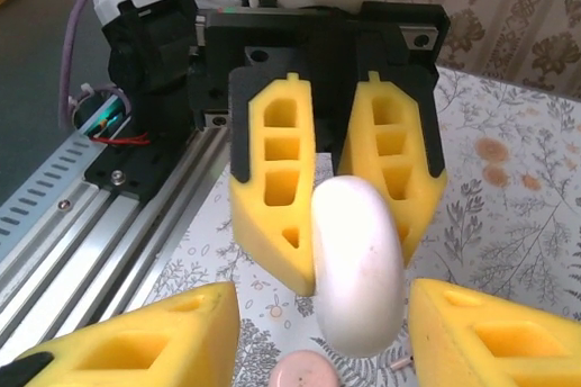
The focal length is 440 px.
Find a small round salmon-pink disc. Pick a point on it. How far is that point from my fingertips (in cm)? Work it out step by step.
Where the fingertips would meet: pixel (324, 302), depth ≈ 9.3 cm
Small round salmon-pink disc: pixel (305, 379), depth ≈ 29.7 cm
Forward = object depth − fingertip depth = 29.7 − 9.3 = 20.4 cm
Right of the fingertips ≈ -1.1 cm
Down from the fingertips ≈ 13.1 cm
Total distance = √(forward² + right² + down²) = √(20.4² + (-1.1)² + 13.1²) = 24.3 cm
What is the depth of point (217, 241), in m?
0.389
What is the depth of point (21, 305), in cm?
33.4
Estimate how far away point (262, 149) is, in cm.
13.0
